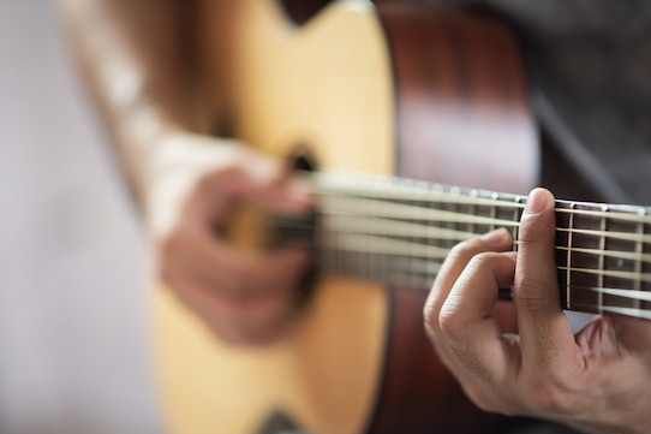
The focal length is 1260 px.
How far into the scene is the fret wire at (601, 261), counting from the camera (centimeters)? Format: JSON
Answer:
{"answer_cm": 56.0}
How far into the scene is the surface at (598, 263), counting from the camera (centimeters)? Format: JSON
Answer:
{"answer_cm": 56.2}
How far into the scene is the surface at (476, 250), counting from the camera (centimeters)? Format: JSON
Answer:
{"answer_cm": 62.2}
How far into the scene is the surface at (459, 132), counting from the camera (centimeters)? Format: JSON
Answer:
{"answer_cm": 84.0}
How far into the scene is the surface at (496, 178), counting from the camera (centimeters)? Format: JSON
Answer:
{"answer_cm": 82.7}
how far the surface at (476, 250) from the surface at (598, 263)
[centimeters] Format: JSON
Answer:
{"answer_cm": 7.8}
